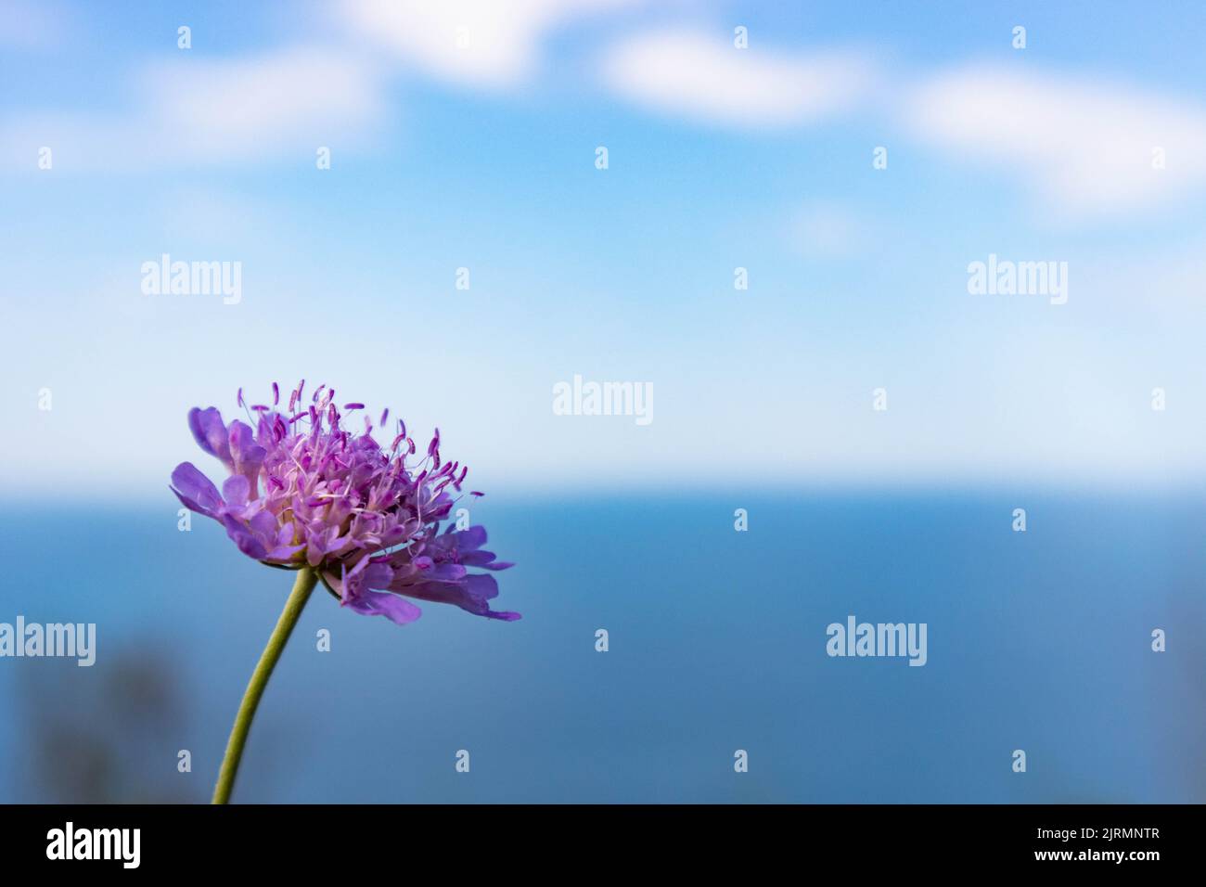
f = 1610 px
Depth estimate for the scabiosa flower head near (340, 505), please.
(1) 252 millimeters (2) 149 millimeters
2
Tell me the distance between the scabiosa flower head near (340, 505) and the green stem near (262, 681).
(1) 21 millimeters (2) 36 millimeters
1
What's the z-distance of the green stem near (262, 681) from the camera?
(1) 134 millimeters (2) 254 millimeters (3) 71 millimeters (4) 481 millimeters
1
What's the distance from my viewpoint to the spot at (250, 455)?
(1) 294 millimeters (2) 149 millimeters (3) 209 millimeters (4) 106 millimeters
2
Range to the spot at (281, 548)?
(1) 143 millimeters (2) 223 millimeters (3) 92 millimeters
1
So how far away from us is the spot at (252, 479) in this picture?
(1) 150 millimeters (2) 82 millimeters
1
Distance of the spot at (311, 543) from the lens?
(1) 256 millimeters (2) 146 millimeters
2
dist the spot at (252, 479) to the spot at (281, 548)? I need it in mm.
10 millimeters
